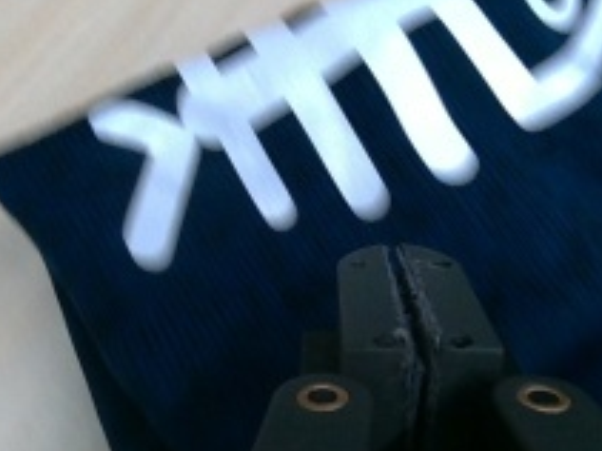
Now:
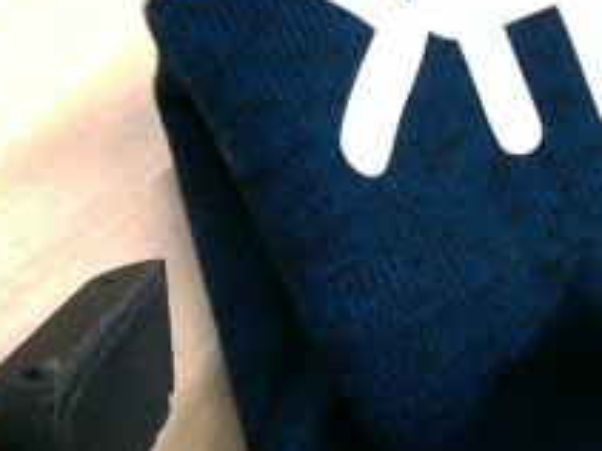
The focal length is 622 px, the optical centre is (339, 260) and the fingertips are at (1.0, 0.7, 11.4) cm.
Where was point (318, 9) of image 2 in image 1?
[103, 149]
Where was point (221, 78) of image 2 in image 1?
[33, 220]
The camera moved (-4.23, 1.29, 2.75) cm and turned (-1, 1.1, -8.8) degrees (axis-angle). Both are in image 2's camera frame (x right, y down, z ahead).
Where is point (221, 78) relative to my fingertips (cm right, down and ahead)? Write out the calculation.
Match in image 1: (33, 220)
Lens distortion: small
Corrected for the turn = (33, 220) rotated by (1, -1.1, 8.8) degrees = (28, 161)
Parallax in x = 28 - 221 = -193 px
Pixels from centre = 28 - 339 = -311 px
Depth = (focal length * move right - pixels from centre * move ahead) / parallax = (622 * (-4.23) - (-311) * 2.75) / (-193) = (-2631.06 - (-855.25)) / (-193) = -1775.81 / (-193) = 9.2 cm
Right of the camera = (x - centre x) * depth / focal length = (221 - 339) * 9.2 / 622 = -1.7 cm
Down from the camera = (y - centre y) * depth / focal length = (78 - 260) * 9.2 / 622 = -2.7 cm
From the fingertips = (right, down, depth) - fingertips = (-1.7, -2.7, 9.2) - (1.0, 0.7, 11.4) = (-2.7, -3.4, -2.2) cm
Would closing now pinch that exact spot? no
